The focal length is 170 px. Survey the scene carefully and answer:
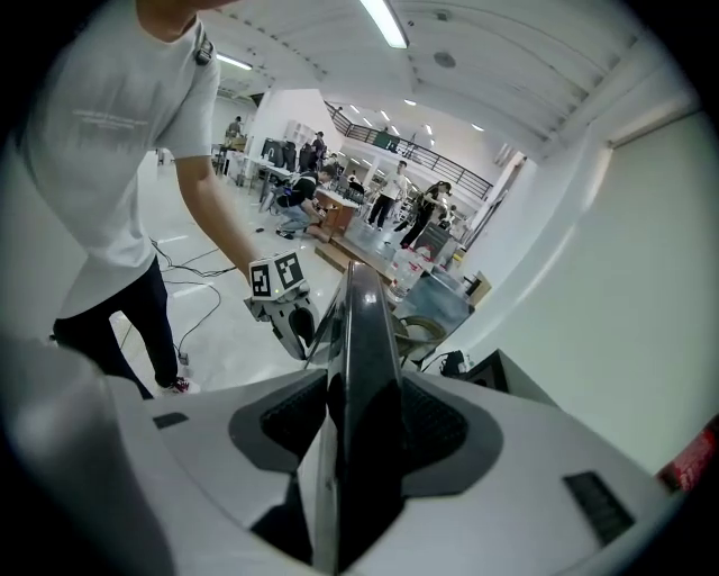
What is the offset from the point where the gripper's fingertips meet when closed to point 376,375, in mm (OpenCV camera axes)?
(15, 1, -7)

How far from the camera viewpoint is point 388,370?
0.10m

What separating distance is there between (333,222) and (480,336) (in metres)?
2.37

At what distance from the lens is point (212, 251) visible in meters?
1.54

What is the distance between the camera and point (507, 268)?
3.560ft

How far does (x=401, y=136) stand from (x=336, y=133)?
8.089 ft

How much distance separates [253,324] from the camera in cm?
118.4

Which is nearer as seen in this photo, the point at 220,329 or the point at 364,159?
the point at 220,329

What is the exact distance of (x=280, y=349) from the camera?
1136 millimetres

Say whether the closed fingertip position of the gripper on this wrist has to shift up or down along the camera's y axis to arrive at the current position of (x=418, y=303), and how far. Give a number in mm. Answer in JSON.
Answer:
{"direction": "down", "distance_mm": 65}

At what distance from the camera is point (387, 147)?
530.8 centimetres

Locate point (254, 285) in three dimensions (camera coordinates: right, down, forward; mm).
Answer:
(-187, -7, 260)

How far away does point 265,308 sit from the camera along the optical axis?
264 mm

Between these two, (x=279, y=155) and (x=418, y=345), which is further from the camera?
(x=279, y=155)

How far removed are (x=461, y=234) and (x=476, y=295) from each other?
4.63 m

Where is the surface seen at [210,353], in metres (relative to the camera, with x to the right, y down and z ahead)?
(-1.039, 0.437, 0.872)

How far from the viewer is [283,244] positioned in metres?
2.28

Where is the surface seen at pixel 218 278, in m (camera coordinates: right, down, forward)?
(-1.420, -0.105, 1.353)

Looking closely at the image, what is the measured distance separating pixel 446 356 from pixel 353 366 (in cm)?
138.9

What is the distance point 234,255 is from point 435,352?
1.63 m

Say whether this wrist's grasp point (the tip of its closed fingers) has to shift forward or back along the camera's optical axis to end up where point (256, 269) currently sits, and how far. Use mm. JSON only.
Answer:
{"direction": "forward", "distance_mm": 146}

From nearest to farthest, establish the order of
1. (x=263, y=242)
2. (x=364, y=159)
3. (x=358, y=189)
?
(x=263, y=242) < (x=358, y=189) < (x=364, y=159)

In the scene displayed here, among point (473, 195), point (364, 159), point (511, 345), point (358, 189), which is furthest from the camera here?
point (364, 159)

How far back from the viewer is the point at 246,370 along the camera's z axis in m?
0.92

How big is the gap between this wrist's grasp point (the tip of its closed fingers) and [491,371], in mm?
221

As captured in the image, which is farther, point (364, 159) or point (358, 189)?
point (364, 159)

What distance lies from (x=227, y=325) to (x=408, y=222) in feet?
11.49
